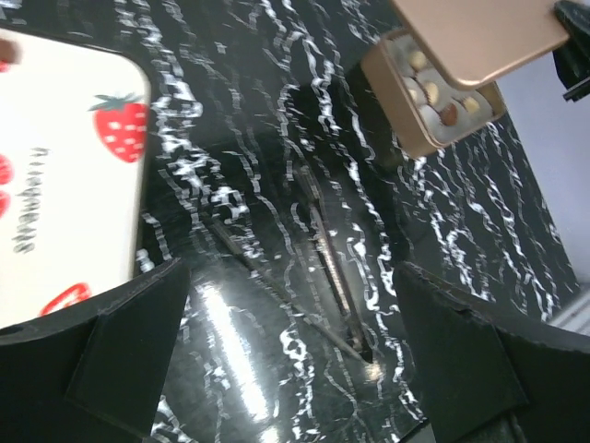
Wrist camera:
The camera sees the point at [336, 269] at a depth of 48 centimeters.
Relative to the camera, the point at [383, 107] sits at a depth of 55 centimeters.
Of the pair the point at [40, 158] and the point at [575, 326], the one farther out is the point at [575, 326].
Taking depth into account, the point at [336, 269] and the point at [575, 326] are 51 centimeters apart.
In camera coordinates, the point at [136, 149] has a depth of 40 centimeters.
